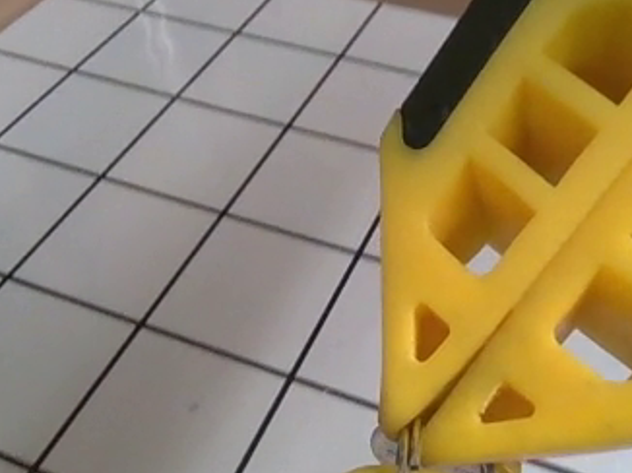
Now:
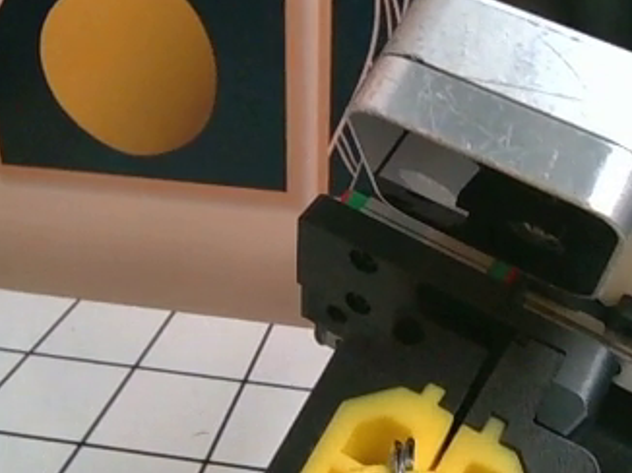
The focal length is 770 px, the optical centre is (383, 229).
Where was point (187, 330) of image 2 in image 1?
[392, 22]
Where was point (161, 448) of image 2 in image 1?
[359, 139]
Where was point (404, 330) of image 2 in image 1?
moved
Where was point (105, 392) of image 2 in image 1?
[310, 79]
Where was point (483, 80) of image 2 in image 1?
moved
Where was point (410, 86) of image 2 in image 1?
moved
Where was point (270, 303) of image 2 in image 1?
hidden
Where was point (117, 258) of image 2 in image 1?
out of view
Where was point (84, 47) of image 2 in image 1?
out of view
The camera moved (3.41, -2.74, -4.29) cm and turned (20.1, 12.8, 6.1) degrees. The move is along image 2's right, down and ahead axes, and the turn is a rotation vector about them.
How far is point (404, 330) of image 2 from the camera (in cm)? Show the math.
Match in image 1: it moved, so can't triangulate
Depth by eye ≈ 15.8 cm
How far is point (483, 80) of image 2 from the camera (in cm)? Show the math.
Match in image 1: it moved, so can't triangulate
Depth by eye ≈ 10.9 cm
